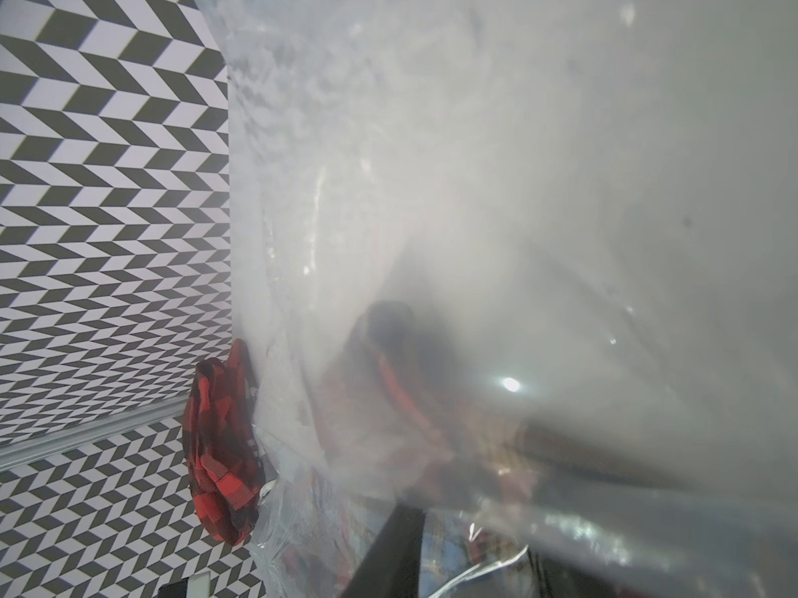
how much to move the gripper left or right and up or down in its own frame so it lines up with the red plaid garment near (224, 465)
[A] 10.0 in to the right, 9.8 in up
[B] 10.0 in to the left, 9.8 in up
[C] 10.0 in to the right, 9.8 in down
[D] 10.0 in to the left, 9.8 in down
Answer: D
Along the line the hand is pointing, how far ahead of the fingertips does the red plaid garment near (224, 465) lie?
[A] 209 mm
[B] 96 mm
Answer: A
